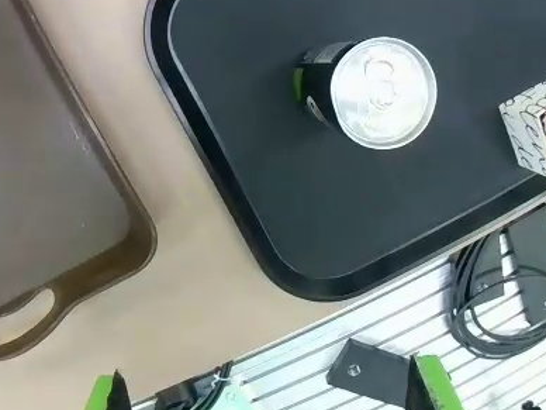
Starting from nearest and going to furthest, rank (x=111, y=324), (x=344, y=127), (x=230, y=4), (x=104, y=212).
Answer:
(x=344, y=127), (x=230, y=4), (x=104, y=212), (x=111, y=324)

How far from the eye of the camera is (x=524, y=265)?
0.561m

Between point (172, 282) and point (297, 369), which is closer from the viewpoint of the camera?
point (172, 282)

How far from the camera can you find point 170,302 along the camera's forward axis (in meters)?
0.379

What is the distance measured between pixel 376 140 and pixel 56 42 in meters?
0.225

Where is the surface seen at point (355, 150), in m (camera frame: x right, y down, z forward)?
(0.058, -0.039, 0.357)

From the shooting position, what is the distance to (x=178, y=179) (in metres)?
0.351

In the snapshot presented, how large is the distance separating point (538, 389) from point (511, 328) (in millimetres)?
145

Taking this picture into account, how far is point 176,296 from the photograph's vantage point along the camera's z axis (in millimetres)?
378

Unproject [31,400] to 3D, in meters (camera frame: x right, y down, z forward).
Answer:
(-0.214, 0.174, 0.396)

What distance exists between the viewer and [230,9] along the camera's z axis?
0.321 meters

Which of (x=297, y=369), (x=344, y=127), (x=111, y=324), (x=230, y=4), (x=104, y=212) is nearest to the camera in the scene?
(x=344, y=127)

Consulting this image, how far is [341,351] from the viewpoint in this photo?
580mm

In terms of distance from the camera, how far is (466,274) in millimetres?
544

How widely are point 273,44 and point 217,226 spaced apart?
13.3 cm

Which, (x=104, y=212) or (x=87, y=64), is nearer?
(x=87, y=64)

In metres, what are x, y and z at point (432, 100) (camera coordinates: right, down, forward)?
(0.077, -0.050, 0.234)

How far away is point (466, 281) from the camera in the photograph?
1.796 feet

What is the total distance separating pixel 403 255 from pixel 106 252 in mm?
222

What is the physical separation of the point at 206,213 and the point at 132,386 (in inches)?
6.61

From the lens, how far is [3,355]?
339mm

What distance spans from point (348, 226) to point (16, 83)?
0.259 metres

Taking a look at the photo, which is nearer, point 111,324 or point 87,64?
point 87,64
